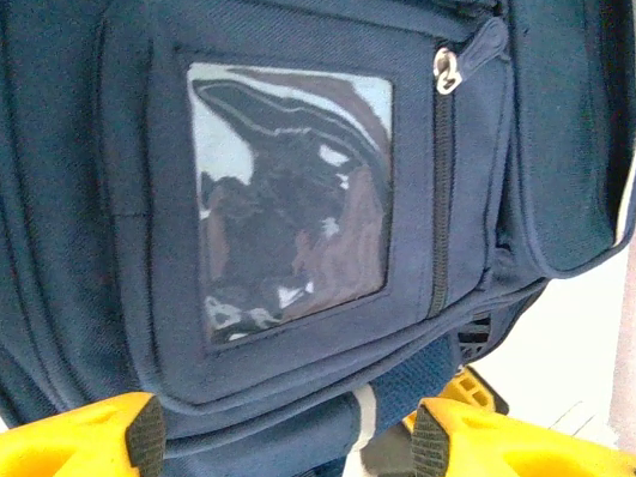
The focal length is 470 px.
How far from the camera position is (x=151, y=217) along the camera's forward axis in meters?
0.118

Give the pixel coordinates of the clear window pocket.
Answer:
[292, 195]

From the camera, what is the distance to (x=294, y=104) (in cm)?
14.2

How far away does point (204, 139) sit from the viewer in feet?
0.407

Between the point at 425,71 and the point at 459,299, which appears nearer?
the point at 425,71

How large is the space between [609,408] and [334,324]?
0.653 meters

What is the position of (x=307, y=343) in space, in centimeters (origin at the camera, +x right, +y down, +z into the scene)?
(-0.4, 3.6, 16.1)

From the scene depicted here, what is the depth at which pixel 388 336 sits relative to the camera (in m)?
0.192

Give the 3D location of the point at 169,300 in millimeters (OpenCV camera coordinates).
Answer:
(-39, 16, 122)

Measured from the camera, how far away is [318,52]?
0.473 feet

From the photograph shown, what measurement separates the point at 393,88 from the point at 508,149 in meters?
0.081

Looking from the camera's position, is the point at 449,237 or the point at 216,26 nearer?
the point at 216,26

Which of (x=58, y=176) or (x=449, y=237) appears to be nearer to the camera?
(x=58, y=176)

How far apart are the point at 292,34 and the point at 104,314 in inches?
3.74

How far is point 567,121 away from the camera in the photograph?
0.255 m

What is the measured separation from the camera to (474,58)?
186 mm

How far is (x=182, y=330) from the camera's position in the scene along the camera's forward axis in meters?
0.126

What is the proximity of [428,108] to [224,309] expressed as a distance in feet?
0.350
